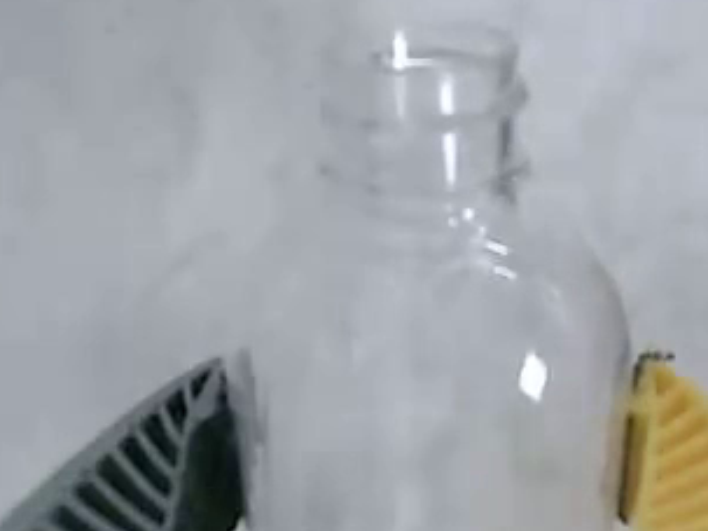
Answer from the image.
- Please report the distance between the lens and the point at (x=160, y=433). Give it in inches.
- 4.6 inches.
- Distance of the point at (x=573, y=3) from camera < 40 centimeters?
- Yes.
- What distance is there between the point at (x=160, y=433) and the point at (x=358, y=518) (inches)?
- 1.2 inches.
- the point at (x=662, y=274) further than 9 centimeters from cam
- Yes.
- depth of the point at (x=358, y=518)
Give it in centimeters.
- 13.1 centimeters.
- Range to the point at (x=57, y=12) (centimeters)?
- 17.2 centimeters.
